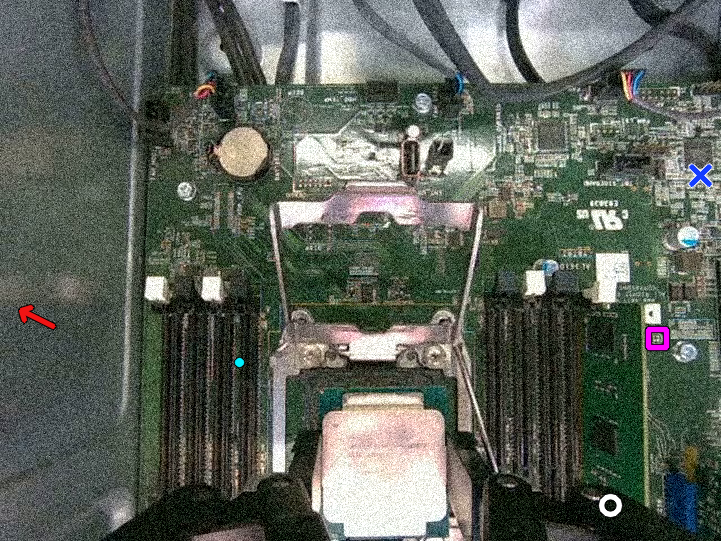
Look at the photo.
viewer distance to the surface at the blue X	6.9 inches
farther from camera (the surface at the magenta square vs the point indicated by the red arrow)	the surface at the magenta square
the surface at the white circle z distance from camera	4.0 inches
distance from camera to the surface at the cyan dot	6.8 inches
